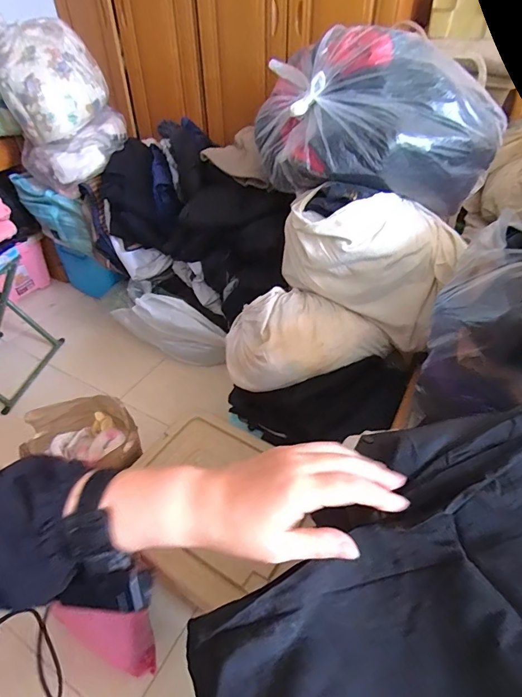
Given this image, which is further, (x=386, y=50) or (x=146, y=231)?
(x=146, y=231)

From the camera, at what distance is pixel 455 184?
0.847 m

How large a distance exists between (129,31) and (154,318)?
130.2 cm

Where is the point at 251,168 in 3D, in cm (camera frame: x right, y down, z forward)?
(-2.7, -53.0, 117.9)

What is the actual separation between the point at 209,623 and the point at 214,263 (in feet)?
3.791

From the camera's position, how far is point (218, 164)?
124.7 centimetres

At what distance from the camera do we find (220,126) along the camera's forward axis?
171.7 centimetres

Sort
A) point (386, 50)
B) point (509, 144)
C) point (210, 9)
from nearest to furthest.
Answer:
point (386, 50) < point (509, 144) < point (210, 9)

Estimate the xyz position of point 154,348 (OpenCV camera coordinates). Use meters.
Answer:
(-0.412, 0.001, 1.544)

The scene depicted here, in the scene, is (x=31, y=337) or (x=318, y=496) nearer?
(x=318, y=496)

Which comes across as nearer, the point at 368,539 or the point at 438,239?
the point at 368,539

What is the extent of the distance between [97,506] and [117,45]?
211.5 cm

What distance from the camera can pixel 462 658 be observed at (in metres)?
0.272

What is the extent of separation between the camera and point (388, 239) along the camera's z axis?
2.561 feet

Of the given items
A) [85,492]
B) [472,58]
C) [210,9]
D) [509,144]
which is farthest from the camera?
[210,9]

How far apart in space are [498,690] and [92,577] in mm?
295

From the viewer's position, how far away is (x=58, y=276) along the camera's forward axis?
6.245 feet

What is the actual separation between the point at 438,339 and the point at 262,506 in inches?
19.38

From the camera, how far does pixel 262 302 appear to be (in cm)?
87.6

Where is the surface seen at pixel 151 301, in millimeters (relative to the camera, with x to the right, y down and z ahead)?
(-372, -160, 1360)

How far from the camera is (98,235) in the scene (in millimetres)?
1416

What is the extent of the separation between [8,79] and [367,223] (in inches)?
48.06

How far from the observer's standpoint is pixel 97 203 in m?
1.377
